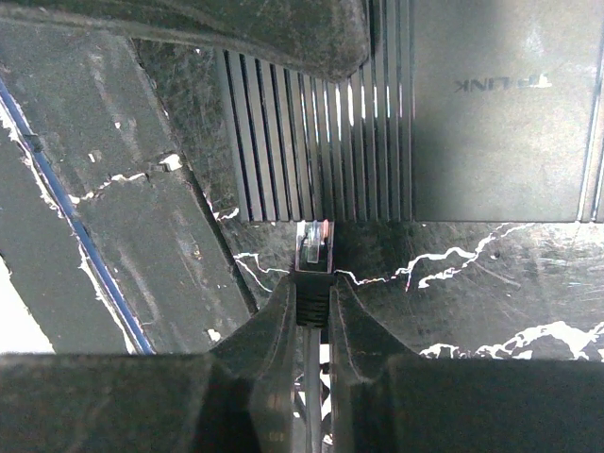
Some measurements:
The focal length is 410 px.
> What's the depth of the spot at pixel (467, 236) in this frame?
about 130 millimetres
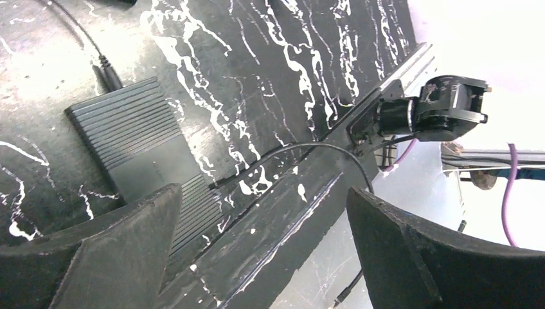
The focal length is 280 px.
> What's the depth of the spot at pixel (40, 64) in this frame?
about 193 millimetres
